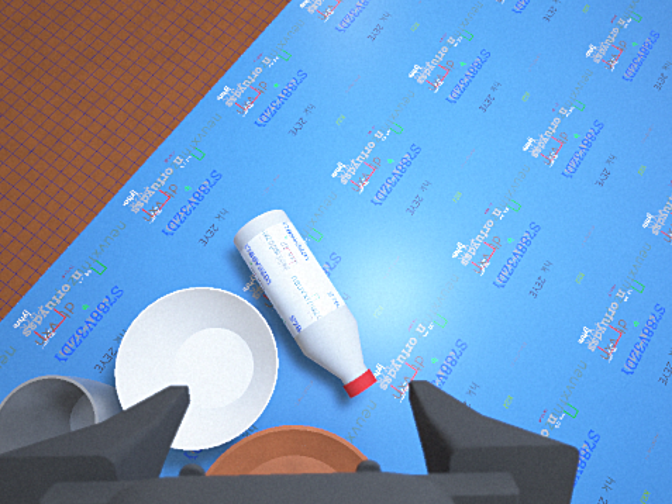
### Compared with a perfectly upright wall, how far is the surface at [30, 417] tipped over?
roughly 5 deg

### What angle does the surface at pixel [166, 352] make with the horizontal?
roughly 64 deg

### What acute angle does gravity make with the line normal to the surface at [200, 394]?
roughly 0 deg

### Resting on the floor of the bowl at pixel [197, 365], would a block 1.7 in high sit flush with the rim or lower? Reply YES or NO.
YES

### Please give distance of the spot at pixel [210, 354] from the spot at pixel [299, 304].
roughly 4.3 in

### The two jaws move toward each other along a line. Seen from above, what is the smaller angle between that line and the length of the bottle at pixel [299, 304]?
roughly 58 deg

